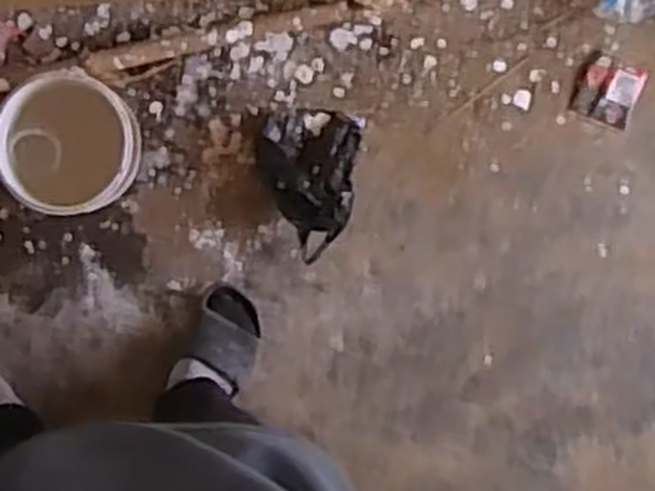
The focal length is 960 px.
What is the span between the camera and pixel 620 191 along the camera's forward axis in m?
1.445

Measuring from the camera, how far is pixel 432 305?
1.444 m

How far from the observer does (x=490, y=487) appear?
4.815ft

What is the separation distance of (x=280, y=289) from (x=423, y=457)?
33.0 centimetres

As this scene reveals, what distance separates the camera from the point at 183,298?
1.395 m

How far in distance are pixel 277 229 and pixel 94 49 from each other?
1.225ft

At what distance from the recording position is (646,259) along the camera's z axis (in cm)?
146.0

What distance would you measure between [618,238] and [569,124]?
181 millimetres

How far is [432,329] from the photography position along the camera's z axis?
144.6cm

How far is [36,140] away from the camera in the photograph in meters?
1.254

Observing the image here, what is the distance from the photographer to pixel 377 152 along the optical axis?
1431 millimetres

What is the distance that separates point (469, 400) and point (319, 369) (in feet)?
0.744

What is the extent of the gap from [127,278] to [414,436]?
0.486 metres

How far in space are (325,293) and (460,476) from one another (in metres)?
0.338

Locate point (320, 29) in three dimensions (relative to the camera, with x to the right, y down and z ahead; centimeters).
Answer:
(-1.2, -31.2, 139.0)

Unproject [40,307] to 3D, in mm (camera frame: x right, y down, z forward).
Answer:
(-420, 91, 1370)

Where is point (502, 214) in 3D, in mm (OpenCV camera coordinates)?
(251, -45, 1443)

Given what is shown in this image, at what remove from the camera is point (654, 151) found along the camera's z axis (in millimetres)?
1443
